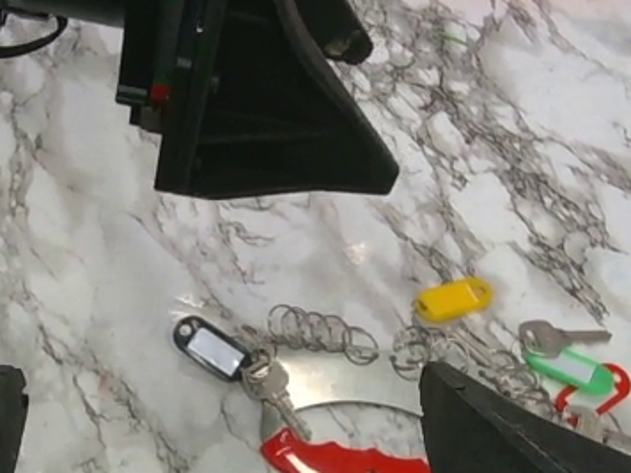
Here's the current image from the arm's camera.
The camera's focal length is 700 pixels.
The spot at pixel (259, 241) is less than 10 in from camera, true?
nope
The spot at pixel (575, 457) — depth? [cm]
about 9 cm
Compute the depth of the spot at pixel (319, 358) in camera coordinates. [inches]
about 16 in
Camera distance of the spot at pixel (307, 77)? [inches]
about 9 in
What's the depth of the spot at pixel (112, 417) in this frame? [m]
about 0.37 m
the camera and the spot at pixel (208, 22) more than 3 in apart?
yep
